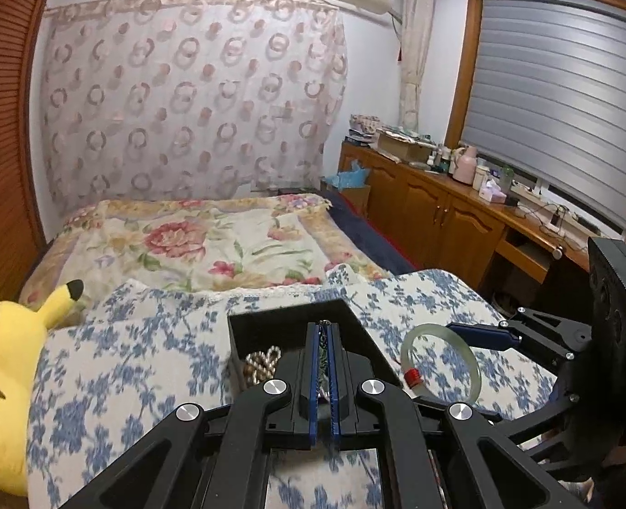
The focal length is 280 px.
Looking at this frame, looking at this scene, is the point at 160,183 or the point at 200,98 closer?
the point at 200,98

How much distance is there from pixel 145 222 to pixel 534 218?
77.95 inches

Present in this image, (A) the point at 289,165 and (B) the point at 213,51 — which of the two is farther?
(A) the point at 289,165

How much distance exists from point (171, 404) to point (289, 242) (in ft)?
2.964

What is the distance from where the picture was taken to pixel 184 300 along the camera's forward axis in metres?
0.656

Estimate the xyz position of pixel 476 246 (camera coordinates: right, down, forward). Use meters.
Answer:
(0.850, -0.048, 1.288)

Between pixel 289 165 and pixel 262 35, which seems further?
pixel 289 165

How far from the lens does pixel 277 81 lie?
5.744ft

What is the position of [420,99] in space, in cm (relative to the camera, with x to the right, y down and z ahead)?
(85.4, -126.2, 190.2)

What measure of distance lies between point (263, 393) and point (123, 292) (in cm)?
73.4

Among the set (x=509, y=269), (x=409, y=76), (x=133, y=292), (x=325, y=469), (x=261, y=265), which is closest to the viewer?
(x=325, y=469)

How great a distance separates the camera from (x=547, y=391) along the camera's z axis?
0.854 ft

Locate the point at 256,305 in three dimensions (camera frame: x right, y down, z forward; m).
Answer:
(-0.075, 0.067, 0.362)

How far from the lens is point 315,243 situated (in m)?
1.118

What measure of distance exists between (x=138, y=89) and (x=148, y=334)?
73.58 inches

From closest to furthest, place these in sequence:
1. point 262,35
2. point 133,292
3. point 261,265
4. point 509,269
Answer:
point 133,292, point 261,265, point 509,269, point 262,35

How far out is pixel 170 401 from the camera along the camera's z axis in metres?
0.223

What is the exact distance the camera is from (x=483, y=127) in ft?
5.069

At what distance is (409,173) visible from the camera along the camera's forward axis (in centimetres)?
165.5

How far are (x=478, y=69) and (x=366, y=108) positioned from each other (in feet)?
3.371

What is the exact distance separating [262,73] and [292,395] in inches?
83.21

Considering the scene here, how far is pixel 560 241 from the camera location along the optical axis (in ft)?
3.251

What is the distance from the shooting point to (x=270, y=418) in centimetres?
7.0
